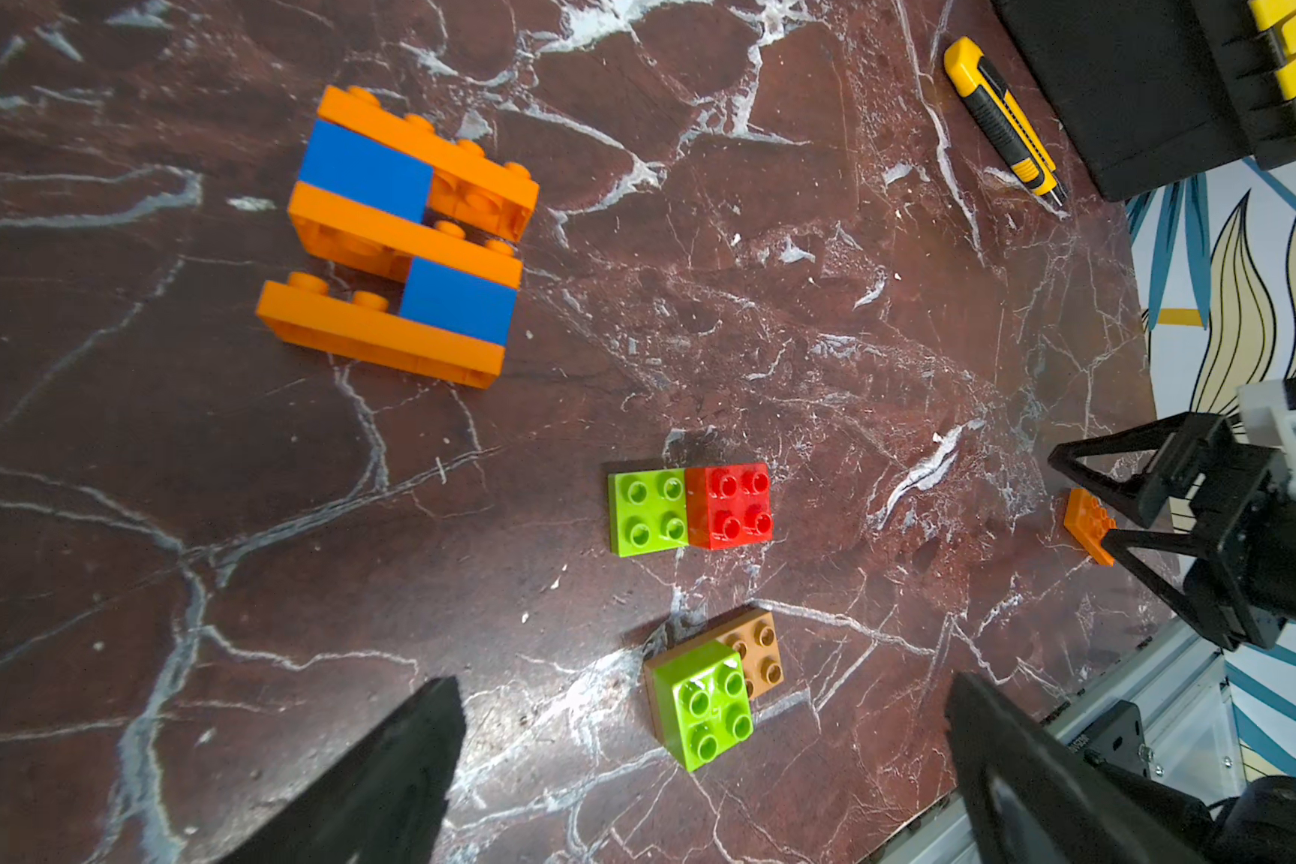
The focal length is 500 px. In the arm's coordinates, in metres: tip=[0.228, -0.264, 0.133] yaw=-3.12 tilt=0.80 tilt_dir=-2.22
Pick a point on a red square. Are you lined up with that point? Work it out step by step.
Red square: pixel (727, 493)
Where the gripper would land if it went straight down: (536, 588)
Gap right in the image ≈ 0.067 m
Gap up in the image ≈ 0.034 m
Image right, in the arm's axes = (cos(yaw), sin(yaw)) = (cos(-3.12), sin(-3.12)) = (-1.000, -0.022)
Image up, in the arm's axes = (-sin(yaw), cos(yaw)) = (0.022, -1.000)
Move = gap right * image right + gap up * image up = 0.067 * (-1.000, -0.022) + 0.034 * (0.022, -1.000) = (-0.066, -0.035) m
Goal = tip + move = (0.228, -0.264) + (-0.066, -0.035) = (0.162, -0.299) m
Length of the move = sqrt((-0.066)^2 + (-0.035)^2) = 0.075 m
Lined up (within 0.02 m)? 0.075 >= 0.02, so no
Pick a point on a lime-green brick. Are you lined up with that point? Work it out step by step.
Lime-green brick: pixel (702, 702)
Where the gripper would land if it went straight down: (536, 588)
Gap right in the image ≈ 0.056 m
Gap up in the image ≈ -0.041 m
Image right, in the arm's axes = (cos(yaw), sin(yaw)) = (cos(-3.12), sin(-3.12)) = (-1.000, -0.022)
Image up, in the arm's axes = (-sin(yaw), cos(yaw)) = (0.022, -1.000)
Move = gap right * image right + gap up * image up = 0.056 * (-1.000, -0.022) + (-0.041) * (0.022, -1.000) = (-0.057, 0.040) m
Goal = tip + move = (0.228, -0.264) + (-0.057, 0.040) = (0.171, -0.224) m
Length of the move = sqrt((-0.057)^2 + 0.040^2) = 0.070 m
Lined up (within 0.02 m)? 0.070 >= 0.02, so no
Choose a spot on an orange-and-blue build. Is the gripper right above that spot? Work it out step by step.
Orange-and-blue build: pixel (392, 186)
Where the gripper would land if it went straight down: (536, 588)
Gap right in the image ≈ -0.056 m
Gap up in the image ≈ 0.123 m
Image right, in the arm's axes = (cos(yaw), sin(yaw)) = (cos(-3.12), sin(-3.12)) = (-1.000, -0.022)
Image up, in the arm's axes = (-sin(yaw), cos(yaw)) = (0.022, -1.000)
Move = gap right * image right + gap up * image up = -0.056 * (-1.000, -0.022) + 0.123 * (0.022, -1.000) = (0.059, -0.122) m
Goal = tip + move = (0.228, -0.264) + (0.059, -0.122) = (0.287, -0.386) m
Length of the move = sqrt(0.059^2 + (-0.122)^2) = 0.136 m
Lined up (within 0.02 m)? 0.136 >= 0.02, so no
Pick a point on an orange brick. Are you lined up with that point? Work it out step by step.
Orange brick: pixel (482, 193)
Where the gripper would land if it went straight down: (536, 588)
Gap right in the image ≈ -0.030 m
Gap up in the image ≈ 0.131 m
Image right, in the arm's axes = (cos(yaw), sin(yaw)) = (cos(-3.12), sin(-3.12)) = (-1.000, -0.022)
Image up, in the arm's axes = (-sin(yaw), cos(yaw)) = (0.022, -1.000)
Move = gap right * image right + gap up * image up = -0.030 * (-1.000, -0.022) + 0.131 * (0.022, -1.000) = (0.033, -0.130) m
Goal = tip + move = (0.228, -0.264) + (0.033, -0.130) = (0.261, -0.394) m
Length of the move = sqrt(0.033^2 + (-0.130)^2) = 0.134 m
Lined up (within 0.02 m)? 0.134 >= 0.02, so no
